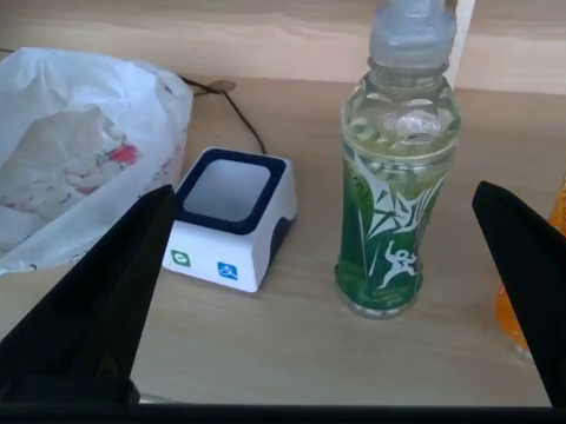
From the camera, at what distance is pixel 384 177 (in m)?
0.209

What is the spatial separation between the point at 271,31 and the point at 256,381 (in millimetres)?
505

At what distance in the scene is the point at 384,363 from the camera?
0.289 m

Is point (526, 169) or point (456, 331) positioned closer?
point (456, 331)

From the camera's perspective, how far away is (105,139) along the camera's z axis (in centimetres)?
53.7

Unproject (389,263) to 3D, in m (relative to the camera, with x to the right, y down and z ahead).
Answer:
(0.074, 0.036, 0.264)

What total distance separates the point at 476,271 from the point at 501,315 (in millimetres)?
55

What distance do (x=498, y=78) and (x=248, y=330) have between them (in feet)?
1.605

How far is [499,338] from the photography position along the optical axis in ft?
0.960

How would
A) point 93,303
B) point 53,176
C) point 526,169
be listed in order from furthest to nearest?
point 53,176 → point 526,169 → point 93,303

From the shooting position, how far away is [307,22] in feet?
1.861

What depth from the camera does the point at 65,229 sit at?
0.369 metres

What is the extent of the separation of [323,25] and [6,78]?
1.365 ft

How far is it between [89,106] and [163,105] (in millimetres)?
134

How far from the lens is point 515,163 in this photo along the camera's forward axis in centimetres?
43.3

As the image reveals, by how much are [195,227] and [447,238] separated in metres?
0.234

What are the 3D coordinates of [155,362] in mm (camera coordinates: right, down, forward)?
(-100, 119, 308)

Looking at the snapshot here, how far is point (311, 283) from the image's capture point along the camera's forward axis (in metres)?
0.345

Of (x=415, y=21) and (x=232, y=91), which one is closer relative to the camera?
(x=415, y=21)

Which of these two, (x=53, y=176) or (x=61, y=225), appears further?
(x=53, y=176)

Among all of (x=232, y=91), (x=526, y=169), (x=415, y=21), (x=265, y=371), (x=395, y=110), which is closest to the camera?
(x=415, y=21)

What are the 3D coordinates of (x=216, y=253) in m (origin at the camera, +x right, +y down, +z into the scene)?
(-0.054, 0.034, 0.316)

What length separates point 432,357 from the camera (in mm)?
289
